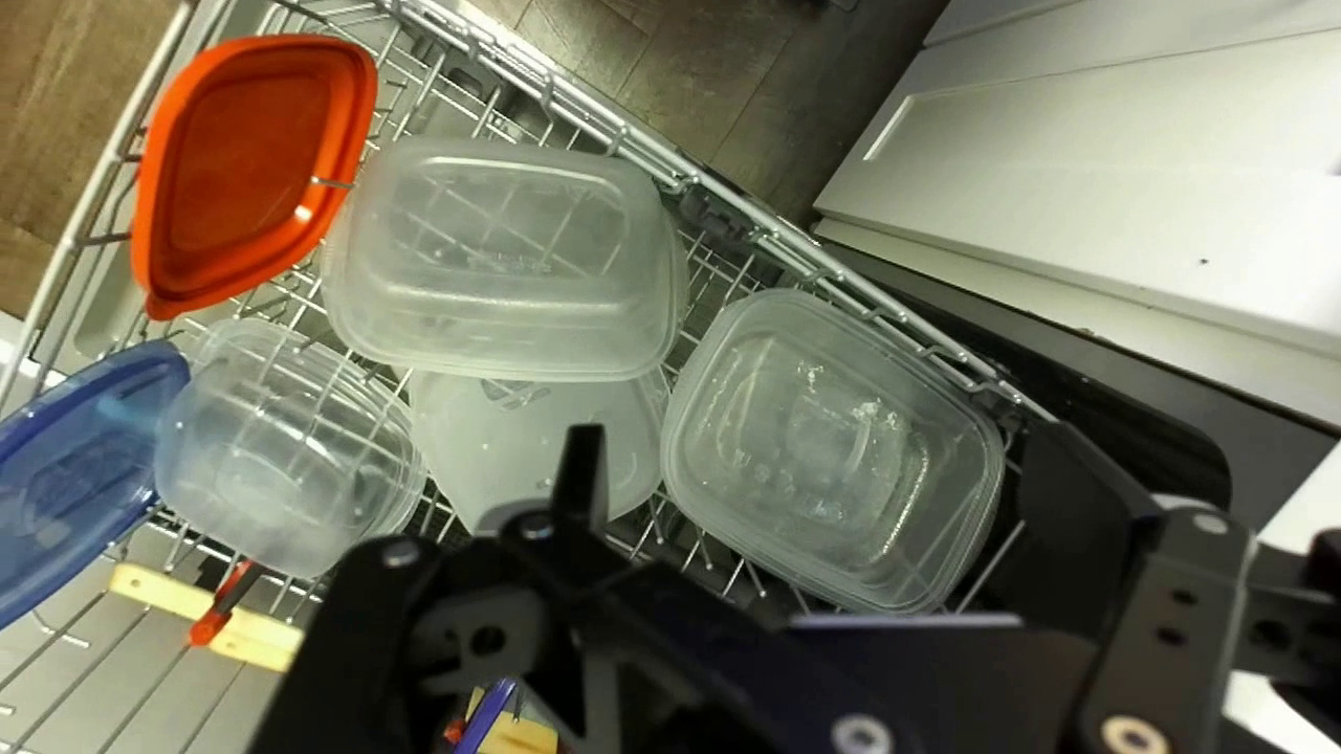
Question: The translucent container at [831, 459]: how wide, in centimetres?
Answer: approx. 15.9 centimetres

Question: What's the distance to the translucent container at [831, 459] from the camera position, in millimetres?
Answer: approx. 512 millimetres

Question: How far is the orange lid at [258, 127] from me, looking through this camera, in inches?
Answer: approx. 16.7 inches

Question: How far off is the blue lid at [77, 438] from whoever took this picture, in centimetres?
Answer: approx. 42.3 centimetres

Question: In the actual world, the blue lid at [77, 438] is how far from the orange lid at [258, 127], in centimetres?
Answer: approx. 19.8 centimetres

